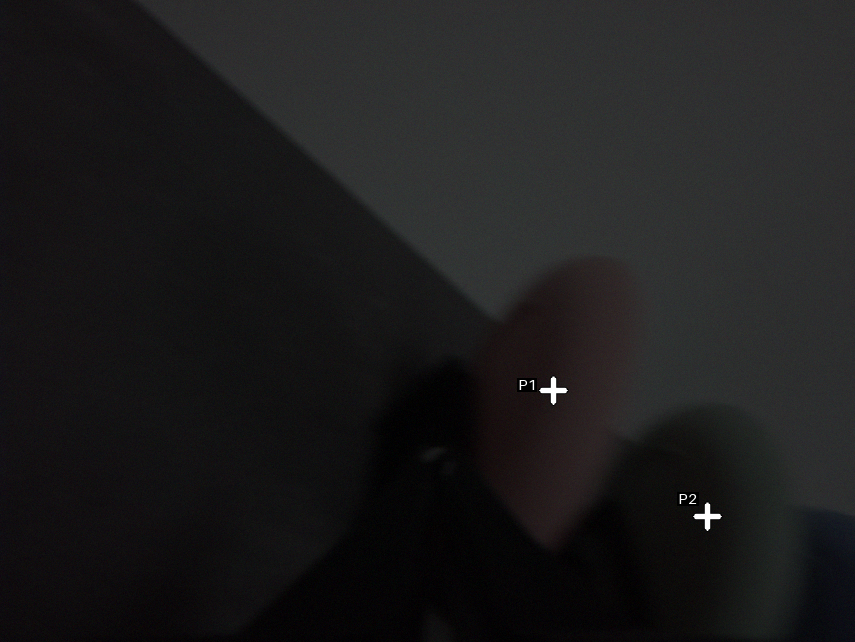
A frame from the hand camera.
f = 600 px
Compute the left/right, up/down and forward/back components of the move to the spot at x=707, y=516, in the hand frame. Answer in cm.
15.4 to the right, then 15.6 down, then 18.3 forward
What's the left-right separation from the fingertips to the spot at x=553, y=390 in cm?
5.2 to the right
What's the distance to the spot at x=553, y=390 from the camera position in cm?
27.8
